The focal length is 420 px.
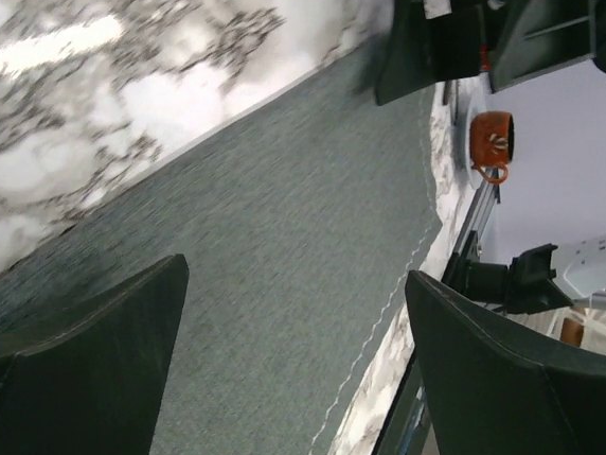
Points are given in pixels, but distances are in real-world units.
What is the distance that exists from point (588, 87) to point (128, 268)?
784 mm

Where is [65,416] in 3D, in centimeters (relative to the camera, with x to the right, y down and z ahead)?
(-4.7, 3.7, 8.1)

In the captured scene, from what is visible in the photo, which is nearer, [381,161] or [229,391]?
[229,391]

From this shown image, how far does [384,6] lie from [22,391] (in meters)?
0.392

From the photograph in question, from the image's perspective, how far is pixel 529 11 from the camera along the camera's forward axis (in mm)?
230

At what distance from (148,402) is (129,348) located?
0.024m

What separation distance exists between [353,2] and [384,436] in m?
0.408

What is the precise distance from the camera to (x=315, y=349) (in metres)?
0.296

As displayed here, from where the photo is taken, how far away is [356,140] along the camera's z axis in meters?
0.334

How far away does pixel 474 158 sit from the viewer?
1.971 feet

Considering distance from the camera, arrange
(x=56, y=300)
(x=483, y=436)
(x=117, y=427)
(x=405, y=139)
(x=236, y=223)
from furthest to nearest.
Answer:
(x=405, y=139) → (x=236, y=223) → (x=56, y=300) → (x=117, y=427) → (x=483, y=436)

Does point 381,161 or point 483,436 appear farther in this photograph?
point 381,161

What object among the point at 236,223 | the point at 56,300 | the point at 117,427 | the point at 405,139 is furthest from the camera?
the point at 405,139

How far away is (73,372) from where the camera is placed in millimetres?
84

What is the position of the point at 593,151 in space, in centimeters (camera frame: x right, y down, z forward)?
(52.1, -13.7, 72.5)

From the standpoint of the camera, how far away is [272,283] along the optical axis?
0.831ft

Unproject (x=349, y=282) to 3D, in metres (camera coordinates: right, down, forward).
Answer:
(0.037, 0.044, 0.333)

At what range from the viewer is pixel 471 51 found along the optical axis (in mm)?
313

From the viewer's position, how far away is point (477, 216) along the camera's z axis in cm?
74.1

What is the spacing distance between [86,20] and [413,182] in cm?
35.8

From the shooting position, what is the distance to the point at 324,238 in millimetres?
299

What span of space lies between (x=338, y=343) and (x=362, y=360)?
50mm

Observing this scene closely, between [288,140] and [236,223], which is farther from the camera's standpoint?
[288,140]
